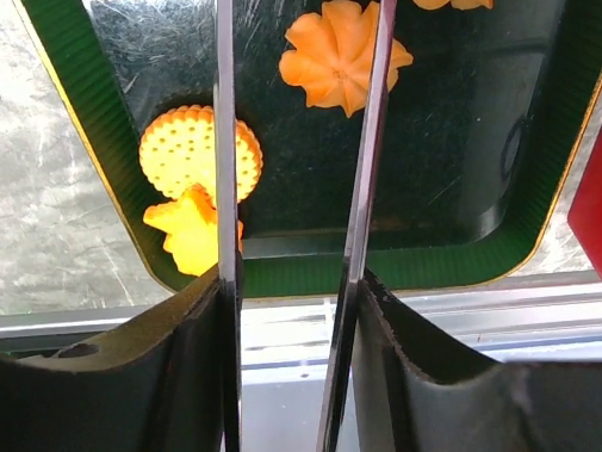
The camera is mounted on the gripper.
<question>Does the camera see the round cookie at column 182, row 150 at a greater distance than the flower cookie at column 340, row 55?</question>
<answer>yes</answer>
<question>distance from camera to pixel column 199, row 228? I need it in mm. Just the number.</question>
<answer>199</answer>
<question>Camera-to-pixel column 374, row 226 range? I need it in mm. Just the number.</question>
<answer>229</answer>
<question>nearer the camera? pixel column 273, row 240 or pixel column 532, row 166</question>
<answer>pixel column 532, row 166</answer>
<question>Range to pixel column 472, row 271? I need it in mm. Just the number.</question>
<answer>231</answer>
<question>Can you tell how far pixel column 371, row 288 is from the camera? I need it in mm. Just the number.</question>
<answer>115</answer>
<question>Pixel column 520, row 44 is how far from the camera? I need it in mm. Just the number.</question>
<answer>163</answer>
